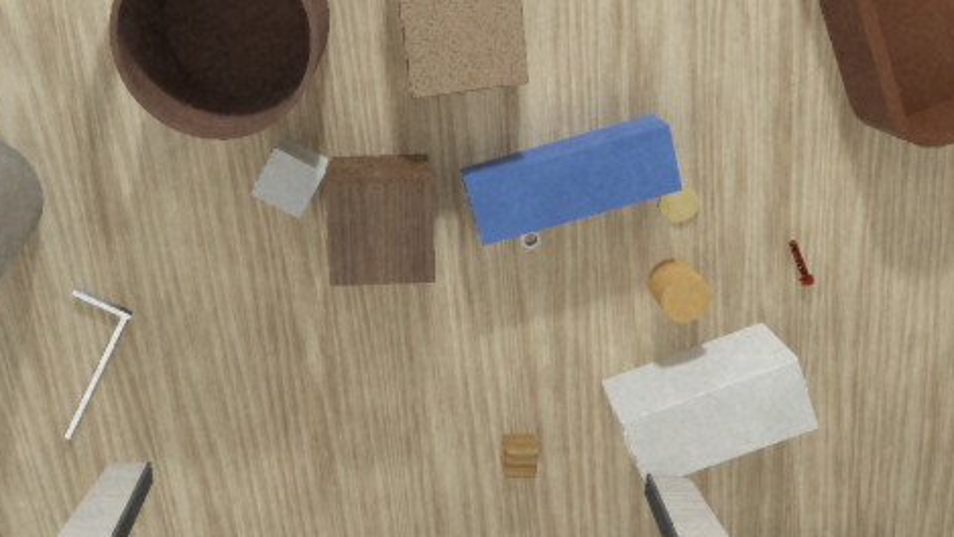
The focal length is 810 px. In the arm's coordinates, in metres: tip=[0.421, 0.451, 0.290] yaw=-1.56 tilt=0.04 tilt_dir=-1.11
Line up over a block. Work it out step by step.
Block: pixel (289, 175)
Where the gripper would land: (385, 112)
Gap right in the image ≈ -0.045 m
Gap up in the image ≈ -0.025 m
Image right, in the arm's axes = (cos(yaw), sin(yaw)) = (cos(-1.56), sin(-1.56)) = (0.011, -1.000)
Image up, in the arm's axes = (-sin(yaw), cos(yaw)) = (1.000, 0.011)
Move = gap right * image right + gap up * image up = -0.045 * (0.011, -1.000) + (-0.025) * (1.000, 0.011) = (-0.025, 0.045) m
Goal = tip + move = (0.421, 0.451) + (-0.025, 0.045) = (0.396, 0.496) m
Length of the move = sqrt((-0.025)^2 + 0.045^2) = 0.051 m
Lined up before moving (within 0.02 m)? 0.051 >= 0.02, so no
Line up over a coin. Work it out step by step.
Coin: pixel (680, 204)
Where the gripper would land: (385, 112)
Gap right in the image ≈ 0.154 m
Gap up in the image ≈ -0.047 m
Image right, in the arm's axes = (cos(yaw), sin(yaw)) = (cos(-1.56), sin(-1.56)) = (0.011, -1.000)
Image up, in the arm's axes = (-sin(yaw), cos(yaw)) = (1.000, 0.011)
Move = gap right * image right + gap up * image up = 0.154 * (0.011, -1.000) + (-0.047) * (1.000, 0.011) = (-0.045, -0.155) m
Goal = tip + move = (0.421, 0.451) + (-0.045, -0.155) = (0.376, 0.296) m
Length of the move = sqrt((-0.045)^2 + (-0.155)^2) = 0.161 m
Lined up before moving (within 0.02 m)? 0.161 >= 0.02, so no
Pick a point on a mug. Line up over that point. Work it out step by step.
Mug: pixel (210, 23)
Where the gripper would land: (385, 112)
Gap right in the image ≈ -0.084 m
Gap up in the image ≈ 0.044 m
Image right, in the arm's axes = (cos(yaw), sin(yaw)) = (cos(-1.56), sin(-1.56)) = (0.011, -1.000)
Image up, in the arm's axes = (-sin(yaw), cos(yaw)) = (1.000, 0.011)
Move = gap right * image right + gap up * image up = -0.084 * (0.011, -1.000) + 0.044 * (1.000, 0.011) = (0.043, 0.084) m
Goal = tip + move = (0.421, 0.451) + (0.043, 0.084) = (0.464, 0.535) m
Length of the move = sqrt(0.043^2 + 0.084^2) = 0.094 m
Lined up before moving (within 0.02 m)? 0.094 >= 0.02, so no
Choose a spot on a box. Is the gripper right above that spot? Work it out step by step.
Box: pixel (460, 1)
Where the gripper would land: (385, 112)
Gap right in the image ≈ 0.033 m
Gap up in the image ≈ 0.059 m
Image right, in the arm's axes = (cos(yaw), sin(yaw)) = (cos(-1.56), sin(-1.56)) = (0.011, -1.000)
Image up, in the arm's axes = (-sin(yaw), cos(yaw)) = (1.000, 0.011)
Move = gap right * image right + gap up * image up = 0.033 * (0.011, -1.000) + 0.059 * (1.000, 0.011) = (0.059, -0.032) m
Goal = tip + move = (0.421, 0.451) + (0.059, -0.032) = (0.480, 0.419) m
Length of the move = sqrt(0.059^2 + (-0.032)^2) = 0.067 m
Lined up (within 0.02 m)? 0.067 >= 0.02, so no
